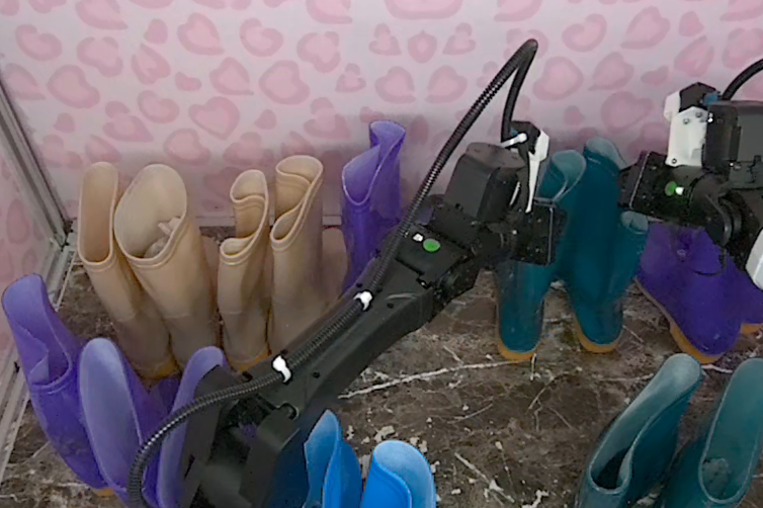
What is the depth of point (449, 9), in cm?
100.1
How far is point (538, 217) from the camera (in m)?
0.793
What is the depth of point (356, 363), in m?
0.619
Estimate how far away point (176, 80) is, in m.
1.074
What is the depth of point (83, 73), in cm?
106.9
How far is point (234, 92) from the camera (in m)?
1.090
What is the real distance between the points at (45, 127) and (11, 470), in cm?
50.0
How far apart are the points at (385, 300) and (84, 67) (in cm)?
66.8
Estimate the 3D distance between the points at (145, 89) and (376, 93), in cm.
33.3
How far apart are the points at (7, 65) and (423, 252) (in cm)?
72.4
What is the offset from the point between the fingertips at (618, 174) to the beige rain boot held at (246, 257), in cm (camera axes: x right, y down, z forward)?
-43.7, 10.3, -6.7
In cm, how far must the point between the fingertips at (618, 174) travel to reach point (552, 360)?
28.6
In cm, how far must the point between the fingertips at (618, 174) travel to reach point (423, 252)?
35.5
